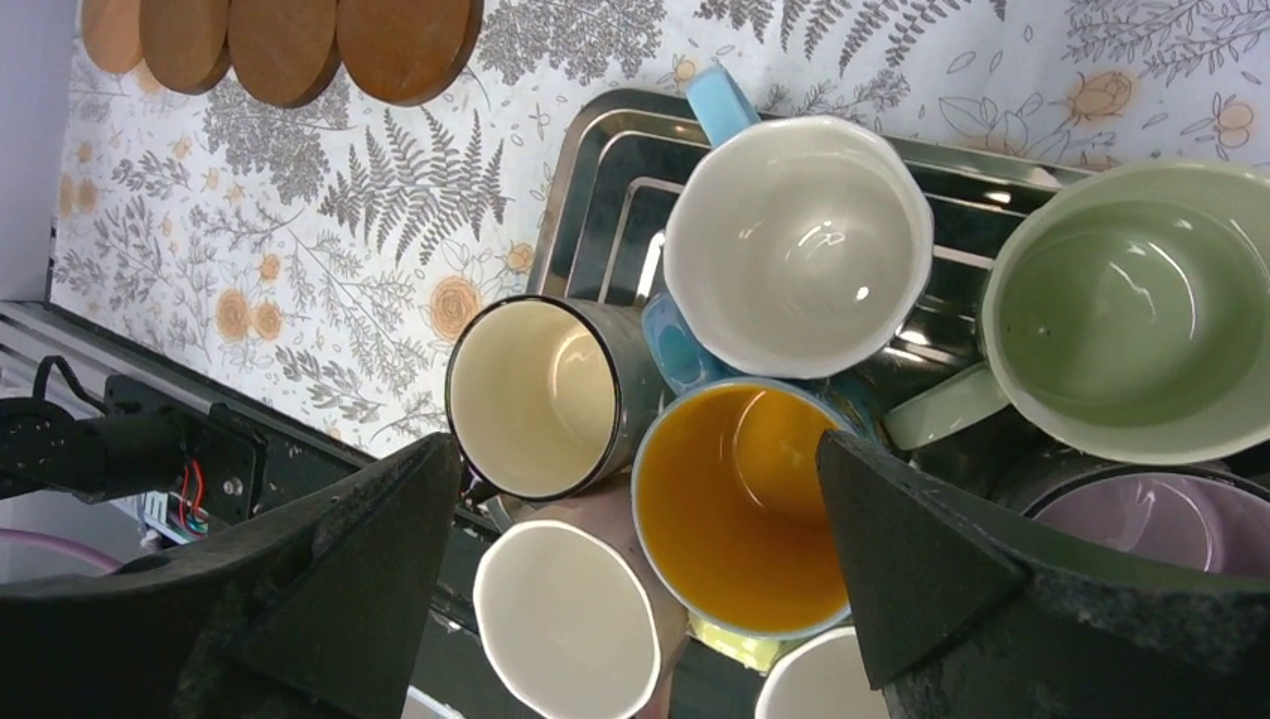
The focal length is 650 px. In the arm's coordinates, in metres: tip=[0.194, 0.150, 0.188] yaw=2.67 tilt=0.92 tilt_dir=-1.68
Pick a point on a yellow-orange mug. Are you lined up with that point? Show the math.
Yellow-orange mug: pixel (734, 502)
Going straight down, the gripper lands at: (802, 391)
Offset right in the picture ≈ -0.022 m
Offset up in the picture ≈ -0.048 m
Picture right, in the arm's axes = (cos(yaw), sin(yaw)) = (cos(2.67), sin(2.67)) = (-0.891, 0.454)
Picture up, in the arm's axes = (-sin(yaw), cos(yaw)) = (-0.454, -0.891)
Move = offset right · picture right + offset up · picture up = -0.022 · (-0.891, 0.454) + (-0.048) · (-0.454, -0.891) = (0.041, 0.033) m
Goal = tip + move = (0.194, 0.150) + (0.041, 0.033) = (0.235, 0.183) m
Length of the move = √(0.041² + 0.033²) = 0.053 m
Lined up (within 0.02 m)? 0.053 ≥ 0.02, so no
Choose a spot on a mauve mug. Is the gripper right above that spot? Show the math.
Mauve mug: pixel (1168, 525)
Going straight down, the gripper lands at: (802, 391)
Offset right in the picture ≈ 0.143 m
Offset up in the picture ≈ -0.047 m
Picture right, in the arm's axes = (cos(yaw), sin(yaw)) = (cos(2.67), sin(2.67)) = (-0.891, 0.454)
Picture up, in the arm's axes = (-sin(yaw), cos(yaw)) = (-0.454, -0.891)
Move = offset right · picture right + offset up · picture up = 0.143 · (-0.891, 0.454) + (-0.047) · (-0.454, -0.891) = (-0.106, 0.107) m
Goal = tip + move = (0.194, 0.150) + (-0.106, 0.107) = (0.088, 0.257) m
Length of the move = √((-0.106)² + 0.107²) = 0.151 m
Lined up (within 0.02 m)? 0.151 ≥ 0.02, so no
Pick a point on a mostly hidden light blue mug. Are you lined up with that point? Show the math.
Mostly hidden light blue mug: pixel (724, 102)
Going straight down, the gripper lands at: (802, 391)
Offset right in the picture ≈ -0.005 m
Offset up in the picture ≈ 0.105 m
Picture right, in the arm's axes = (cos(yaw), sin(yaw)) = (cos(2.67), sin(2.67)) = (-0.891, 0.454)
Picture up, in the arm's axes = (-sin(yaw), cos(yaw)) = (-0.454, -0.891)
Move = offset right · picture right + offset up · picture up = -0.005 · (-0.891, 0.454) + 0.105 · (-0.454, -0.891) = (-0.043, -0.096) m
Goal = tip + move = (0.194, 0.150) + (-0.043, -0.096) = (0.151, 0.054) m
Length of the move = √((-0.043)² + (-0.096)²) = 0.105 m
Lined up (within 0.02 m)? 0.105 ≥ 0.02, so no
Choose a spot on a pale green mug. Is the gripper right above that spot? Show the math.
Pale green mug: pixel (1131, 330)
Going straight down, the gripper lands at: (802, 391)
Offset right in the picture ≈ 0.130 m
Offset up in the picture ≈ 0.028 m
Picture right, in the arm's axes = (cos(yaw), sin(yaw)) = (cos(2.67), sin(2.67)) = (-0.891, 0.454)
Picture up, in the arm's axes = (-sin(yaw), cos(yaw)) = (-0.454, -0.891)
Move = offset right · picture right + offset up · picture up = 0.130 · (-0.891, 0.454) + 0.028 · (-0.454, -0.891) = (-0.129, 0.034) m
Goal = tip + move = (0.194, 0.150) + (-0.129, 0.034) = (0.065, 0.184) m
Length of the move = √((-0.129)² + 0.034²) = 0.133 m
Lined up (within 0.02 m)? 0.133 ≥ 0.02, so no
